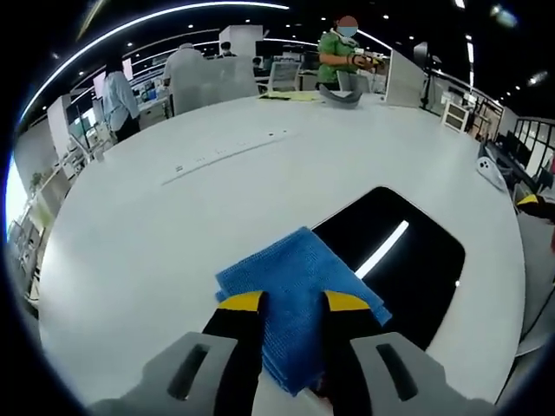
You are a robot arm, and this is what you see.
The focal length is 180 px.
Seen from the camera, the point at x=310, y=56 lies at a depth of 150.9 inches.
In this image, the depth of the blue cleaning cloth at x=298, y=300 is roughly 4.4 inches.
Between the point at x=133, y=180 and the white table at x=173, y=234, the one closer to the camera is the white table at x=173, y=234.
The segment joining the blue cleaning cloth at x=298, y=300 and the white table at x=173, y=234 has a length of 6.2 inches.
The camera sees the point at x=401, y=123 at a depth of 20.9 inches.
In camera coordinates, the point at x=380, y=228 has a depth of 7.0 inches.
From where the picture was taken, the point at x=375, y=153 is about 12.4 inches away.
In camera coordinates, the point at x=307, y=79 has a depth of 143.1 inches.
